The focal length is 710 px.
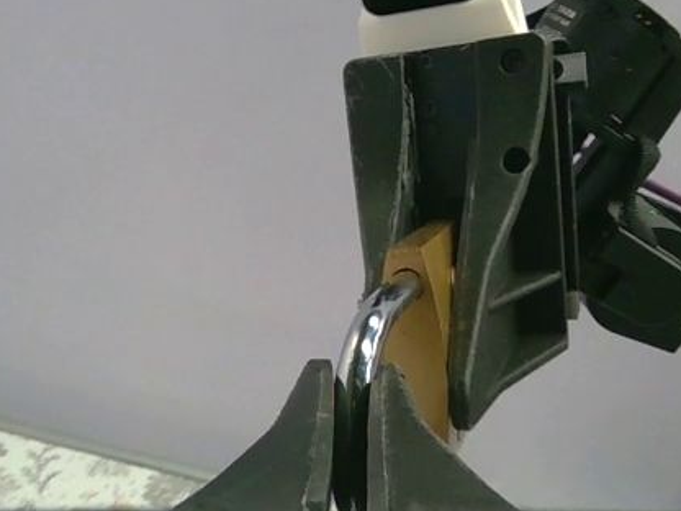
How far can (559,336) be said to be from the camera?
221 mm

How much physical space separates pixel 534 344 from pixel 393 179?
2.64 inches

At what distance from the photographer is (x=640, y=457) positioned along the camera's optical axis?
78.2cm

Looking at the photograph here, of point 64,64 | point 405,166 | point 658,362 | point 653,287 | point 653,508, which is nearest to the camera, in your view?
point 405,166

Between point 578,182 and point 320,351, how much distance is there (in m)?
0.491

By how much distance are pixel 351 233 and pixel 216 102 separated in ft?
0.593

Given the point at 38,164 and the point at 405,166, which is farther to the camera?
the point at 38,164

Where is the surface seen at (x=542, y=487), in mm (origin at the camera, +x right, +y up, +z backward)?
(239, -273, -810)

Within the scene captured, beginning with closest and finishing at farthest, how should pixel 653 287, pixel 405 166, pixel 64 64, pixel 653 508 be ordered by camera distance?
pixel 405 166 < pixel 653 287 < pixel 64 64 < pixel 653 508

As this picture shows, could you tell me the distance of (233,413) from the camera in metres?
0.799

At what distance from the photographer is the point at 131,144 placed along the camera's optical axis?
704 millimetres

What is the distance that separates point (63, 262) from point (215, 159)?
20.6 cm

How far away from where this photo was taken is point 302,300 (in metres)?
0.746

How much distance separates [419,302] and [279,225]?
549 mm

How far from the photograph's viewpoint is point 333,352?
764mm

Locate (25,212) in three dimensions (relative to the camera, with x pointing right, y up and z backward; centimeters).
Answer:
(-32.5, 4.4, -74.0)

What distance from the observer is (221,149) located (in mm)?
698

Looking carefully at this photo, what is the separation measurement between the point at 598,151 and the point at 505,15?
101 mm

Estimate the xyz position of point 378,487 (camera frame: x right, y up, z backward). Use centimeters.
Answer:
(0.5, -2.7, -8.2)

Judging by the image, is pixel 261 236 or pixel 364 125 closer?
pixel 364 125

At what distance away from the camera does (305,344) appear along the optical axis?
764 millimetres

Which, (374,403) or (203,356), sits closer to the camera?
(374,403)

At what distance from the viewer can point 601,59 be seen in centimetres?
28.4
